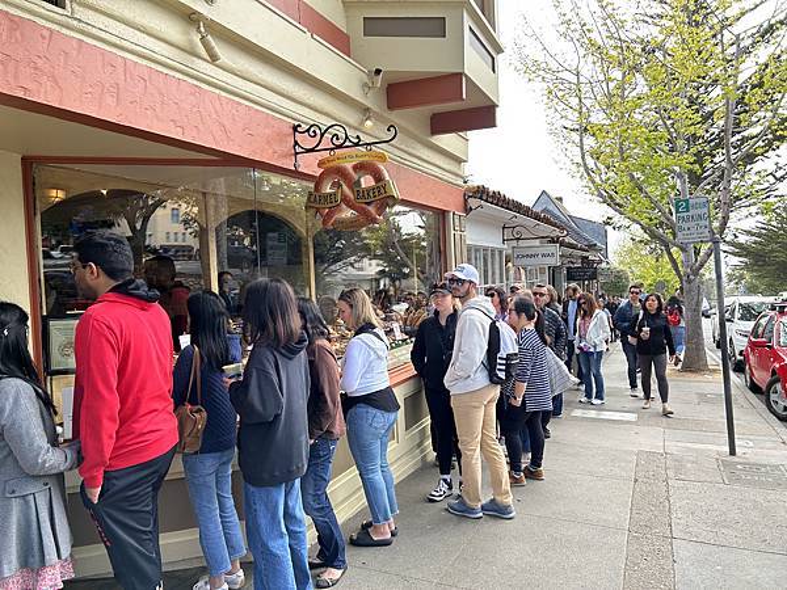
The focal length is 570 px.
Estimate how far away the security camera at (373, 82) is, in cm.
571.5
